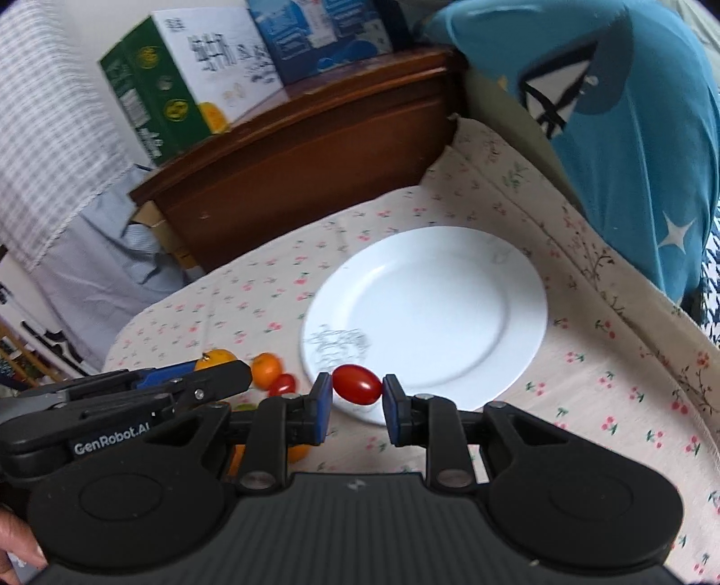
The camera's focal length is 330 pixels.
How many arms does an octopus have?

Eight arms.

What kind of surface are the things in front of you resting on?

They are resting on a pale cloth printed with small red and green plant patterns.

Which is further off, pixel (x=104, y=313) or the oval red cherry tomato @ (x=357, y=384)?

pixel (x=104, y=313)

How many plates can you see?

I can see one plate.

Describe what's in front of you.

My black gripper is holding a small red tomato near a white plate, with more small orange and red fruits beside it and some boxes and fabric in the background.

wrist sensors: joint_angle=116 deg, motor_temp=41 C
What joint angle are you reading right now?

My joint angle reads 116 degrees.

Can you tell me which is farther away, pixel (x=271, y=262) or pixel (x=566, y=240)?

pixel (x=271, y=262)

